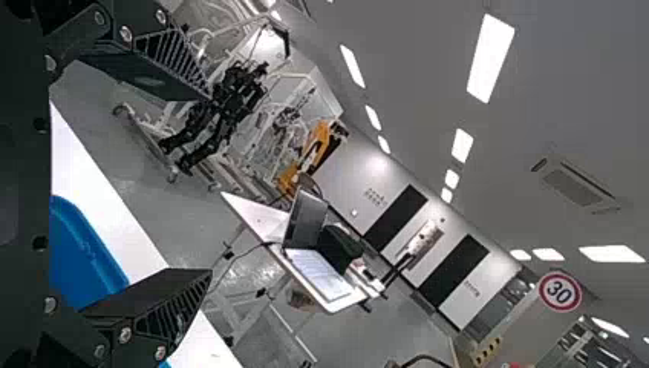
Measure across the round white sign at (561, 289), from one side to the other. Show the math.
Physical size ≈ 43.4 cm
Edges: (547, 304), (572, 279)
Size in pixels = √((572 - 547)² + (304 - 279)²) = 35 px
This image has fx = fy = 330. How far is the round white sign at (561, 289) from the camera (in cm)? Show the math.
Distance = focal length · physical size / size in pixels = 330 · 43.4 / 35 = 409.2 cm
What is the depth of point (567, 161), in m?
3.438
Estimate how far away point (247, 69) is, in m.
3.284
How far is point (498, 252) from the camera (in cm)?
873.7
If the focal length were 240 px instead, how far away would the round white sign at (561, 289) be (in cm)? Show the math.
Distance = focal length · physical size / size in pixels = 240 · 43.4 / 35 = 297.6 cm
